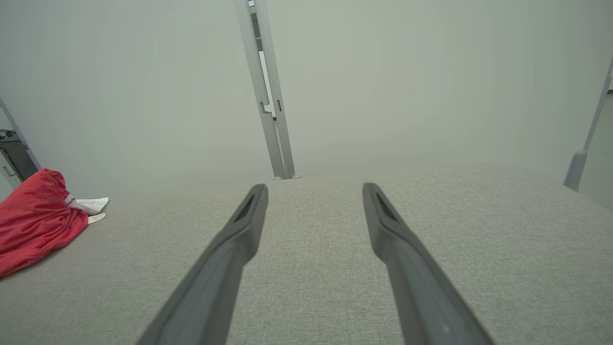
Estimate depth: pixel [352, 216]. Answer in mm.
~347 mm
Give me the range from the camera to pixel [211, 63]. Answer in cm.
~70.6 cm
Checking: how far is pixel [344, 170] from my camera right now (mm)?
~806 mm
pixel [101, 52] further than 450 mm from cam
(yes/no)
yes
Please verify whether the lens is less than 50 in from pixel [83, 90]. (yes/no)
yes
